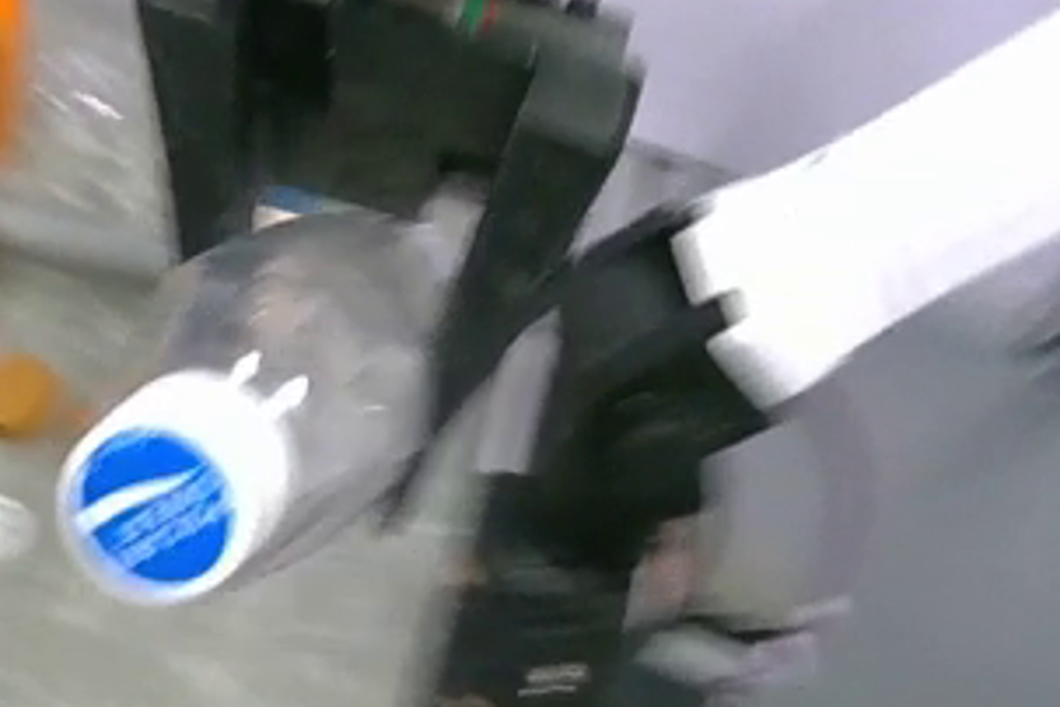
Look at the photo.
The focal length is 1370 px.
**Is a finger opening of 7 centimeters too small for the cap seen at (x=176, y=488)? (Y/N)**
N

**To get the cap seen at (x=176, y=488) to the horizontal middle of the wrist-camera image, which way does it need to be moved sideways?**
right

